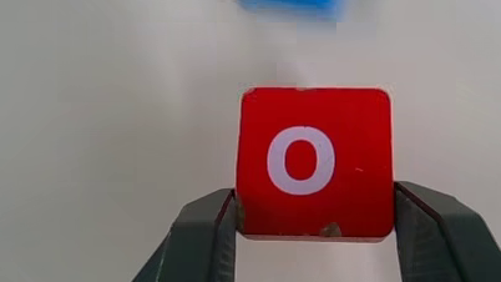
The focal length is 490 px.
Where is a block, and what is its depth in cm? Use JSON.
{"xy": [314, 167], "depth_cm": 10.1}
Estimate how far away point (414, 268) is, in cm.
8.7
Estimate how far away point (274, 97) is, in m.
0.11
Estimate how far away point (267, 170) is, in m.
0.10
